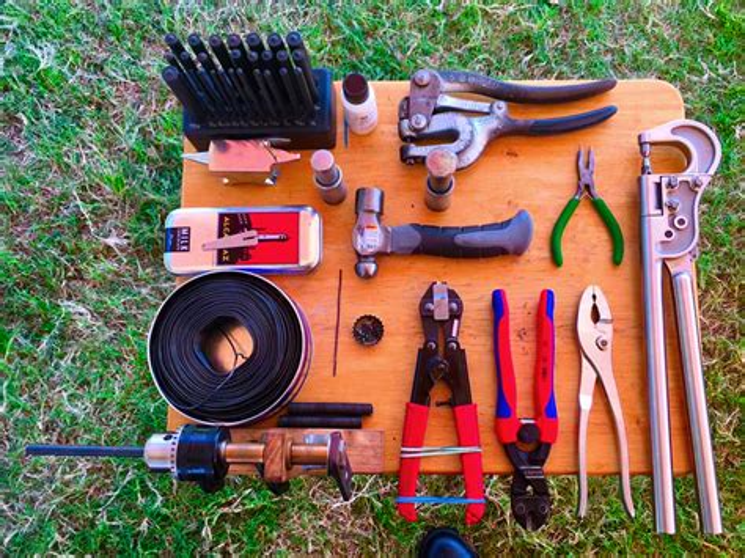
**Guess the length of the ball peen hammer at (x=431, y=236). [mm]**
around 151 mm

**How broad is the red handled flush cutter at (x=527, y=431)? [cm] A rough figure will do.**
5 cm, roughly.

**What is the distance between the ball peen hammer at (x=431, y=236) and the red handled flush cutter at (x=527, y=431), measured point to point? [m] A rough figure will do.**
The distance is about 0.18 m.

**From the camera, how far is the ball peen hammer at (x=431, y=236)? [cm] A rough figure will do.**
About 82 cm.

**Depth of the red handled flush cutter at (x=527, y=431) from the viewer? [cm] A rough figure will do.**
That's 79 cm.

